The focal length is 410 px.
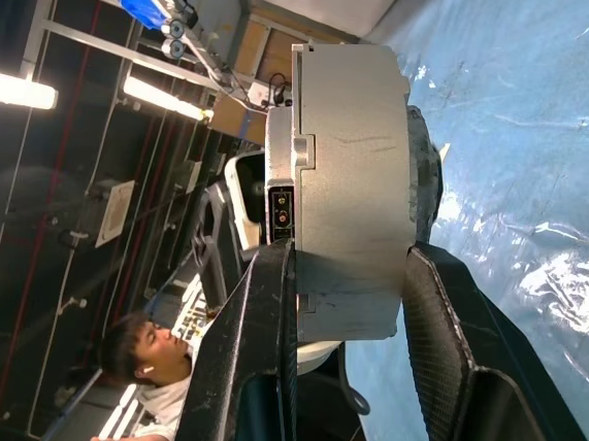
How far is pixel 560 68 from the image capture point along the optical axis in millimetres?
265

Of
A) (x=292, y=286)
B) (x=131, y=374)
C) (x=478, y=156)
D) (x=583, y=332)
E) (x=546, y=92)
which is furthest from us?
(x=131, y=374)

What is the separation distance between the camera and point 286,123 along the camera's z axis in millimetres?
111

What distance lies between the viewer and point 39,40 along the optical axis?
1160 millimetres

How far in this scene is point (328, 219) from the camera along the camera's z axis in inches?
3.61

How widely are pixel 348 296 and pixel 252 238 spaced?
8.9 centimetres

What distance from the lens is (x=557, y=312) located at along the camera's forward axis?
0.666ft

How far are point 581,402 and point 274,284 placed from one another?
0.577 ft

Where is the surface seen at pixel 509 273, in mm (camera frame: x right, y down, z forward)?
(133, 33, 249)

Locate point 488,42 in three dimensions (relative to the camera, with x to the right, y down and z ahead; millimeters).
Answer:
(188, -173, 387)

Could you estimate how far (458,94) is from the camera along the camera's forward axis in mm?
417

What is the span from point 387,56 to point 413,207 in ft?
0.135

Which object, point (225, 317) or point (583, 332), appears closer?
point (225, 317)

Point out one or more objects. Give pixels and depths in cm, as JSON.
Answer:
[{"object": "person", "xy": [145, 361], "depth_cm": 103.5}]

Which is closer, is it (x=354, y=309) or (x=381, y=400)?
(x=354, y=309)

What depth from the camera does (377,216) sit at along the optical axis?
91 mm

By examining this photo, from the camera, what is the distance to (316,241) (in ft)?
0.304

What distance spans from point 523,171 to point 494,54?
159 mm
